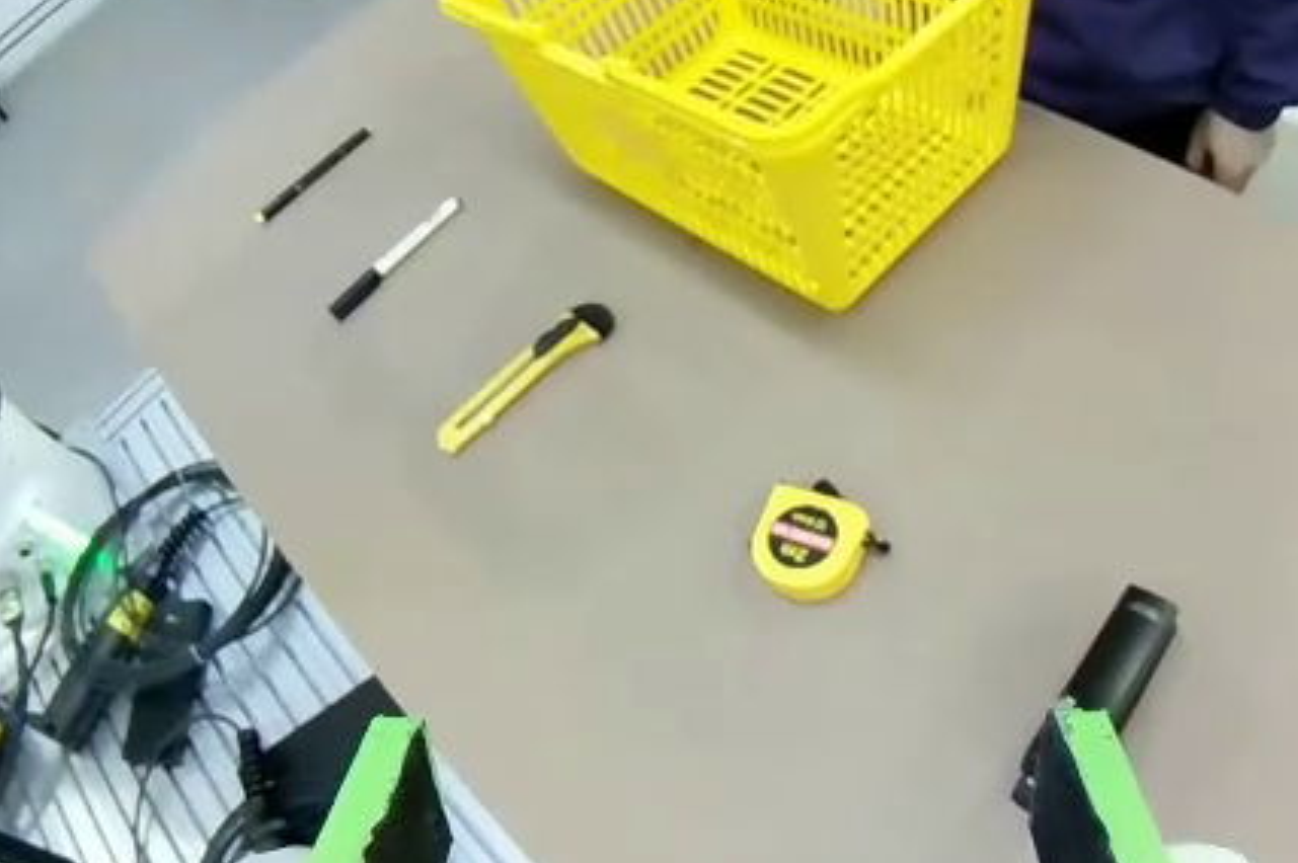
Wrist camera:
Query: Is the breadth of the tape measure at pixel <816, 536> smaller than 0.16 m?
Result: Yes.
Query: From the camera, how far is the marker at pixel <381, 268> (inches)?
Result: 33.0 in.
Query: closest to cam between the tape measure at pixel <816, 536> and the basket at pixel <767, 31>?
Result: The tape measure.
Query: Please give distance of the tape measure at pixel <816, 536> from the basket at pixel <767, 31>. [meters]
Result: 0.463 m.
